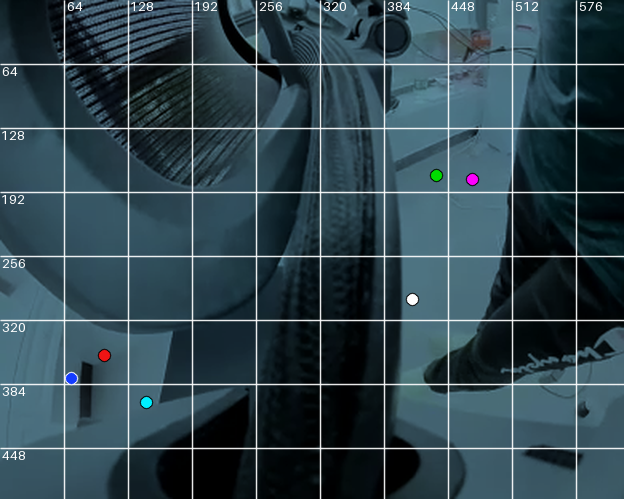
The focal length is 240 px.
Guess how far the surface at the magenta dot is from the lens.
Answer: The estimated depth of the surface at the magenta dot from the camera is 141.4 cm.
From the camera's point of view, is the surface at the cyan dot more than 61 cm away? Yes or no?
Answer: yes
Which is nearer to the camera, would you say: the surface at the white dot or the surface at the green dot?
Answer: In the comparison between the surface at the white dot and the surface at the green dot, the closer to the camera is the surface at the white dot.
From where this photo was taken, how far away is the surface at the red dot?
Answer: The surface at the red dot has a depth from the camera of 115.3 cm.
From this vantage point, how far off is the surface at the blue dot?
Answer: From the viewpoint of this photo, the surface at the blue dot is 91.2 cm away.
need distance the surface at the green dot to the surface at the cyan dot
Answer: Going straight from the surface at the green dot to the surface at the cyan dot covers 223.0 cm.
